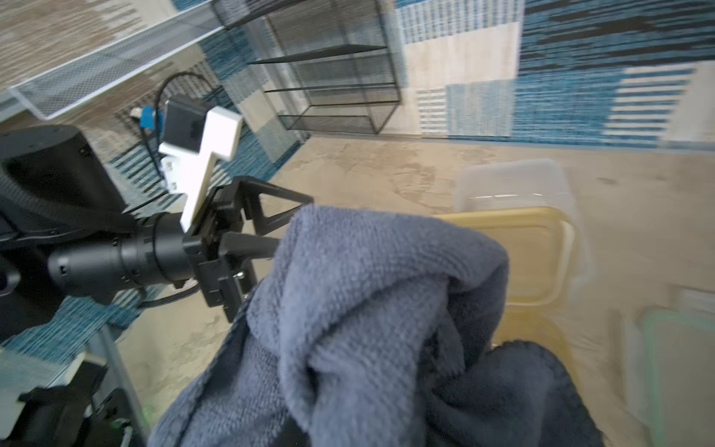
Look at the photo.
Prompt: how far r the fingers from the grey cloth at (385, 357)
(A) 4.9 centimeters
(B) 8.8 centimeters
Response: A

